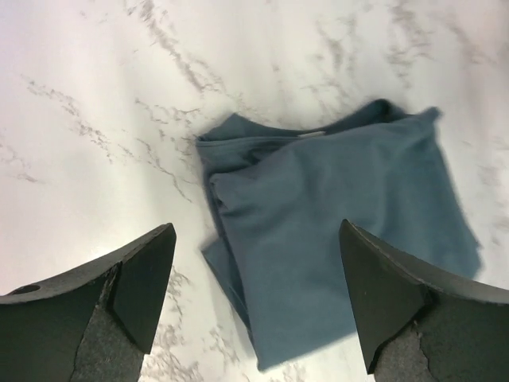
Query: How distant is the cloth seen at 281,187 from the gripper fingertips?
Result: Around 12.1 cm to the cloth seen at 281,187.
